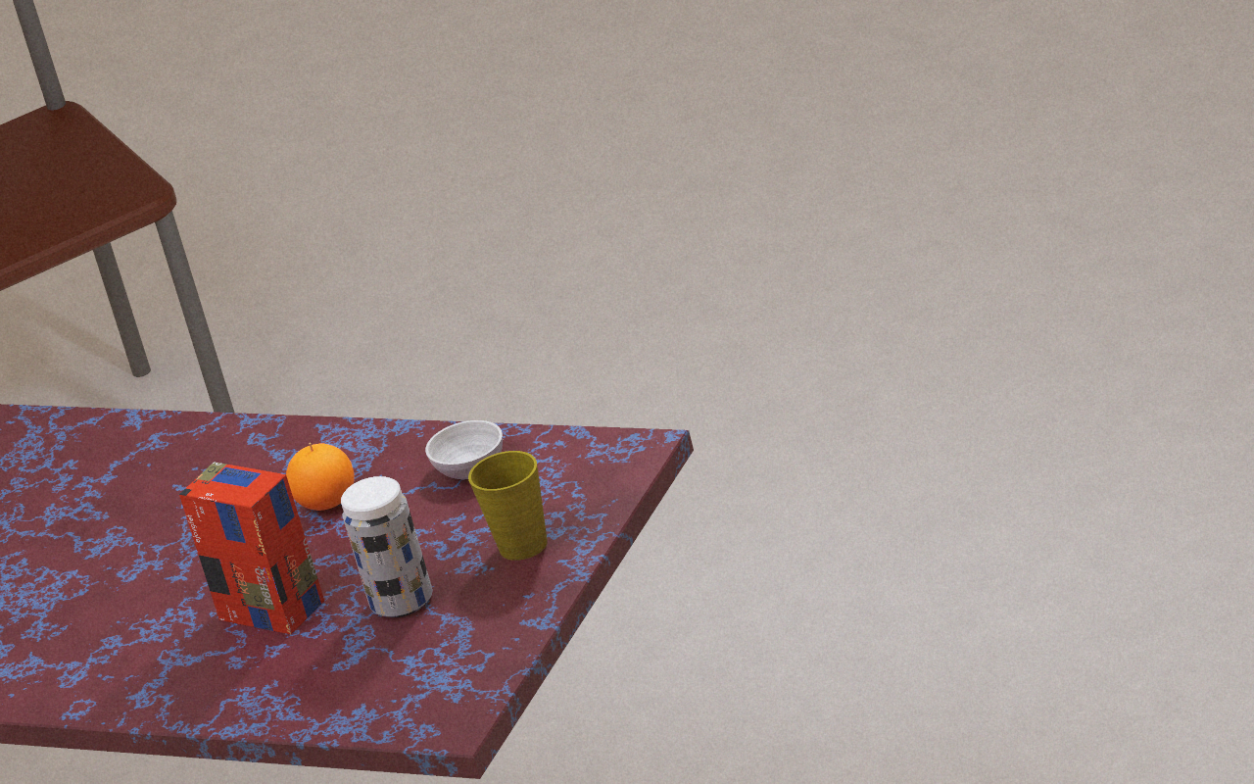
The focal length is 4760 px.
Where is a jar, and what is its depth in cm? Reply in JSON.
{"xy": [386, 547], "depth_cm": 497.8}
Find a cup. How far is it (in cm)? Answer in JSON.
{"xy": [511, 503], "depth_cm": 502.5}
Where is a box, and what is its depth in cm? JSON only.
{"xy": [252, 547], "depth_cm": 499.9}
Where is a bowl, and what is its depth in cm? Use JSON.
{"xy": [463, 447], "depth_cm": 527.1}
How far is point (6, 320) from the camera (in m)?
7.315
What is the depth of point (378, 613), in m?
5.031
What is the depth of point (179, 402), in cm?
698.6
